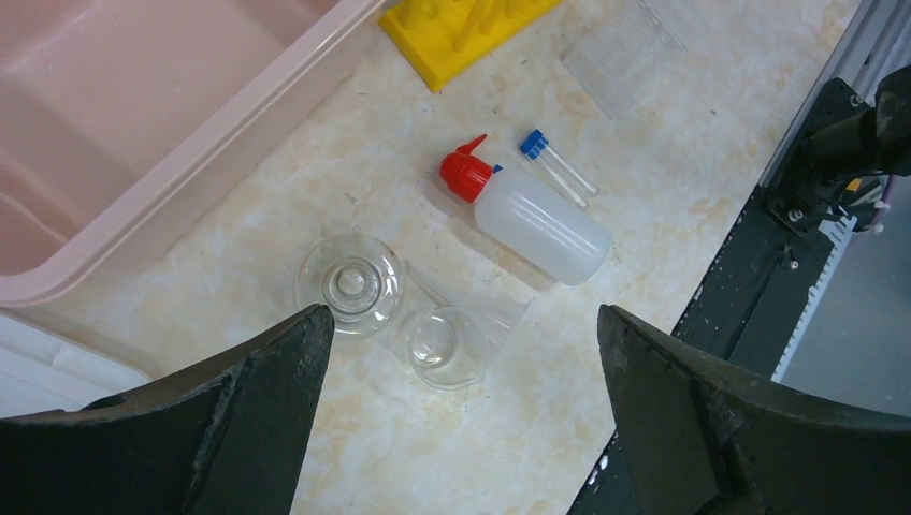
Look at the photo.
From the camera's view, does the gripper sit left or right of the pink bin @ (x=159, y=88)?
Right
Relative to where the pink bin @ (x=159, y=88) is in the frame, is the white squeeze bottle @ (x=523, y=214) up or down?
Down
are my fingertips left of the white squeeze bottle @ (x=523, y=214)?
Yes
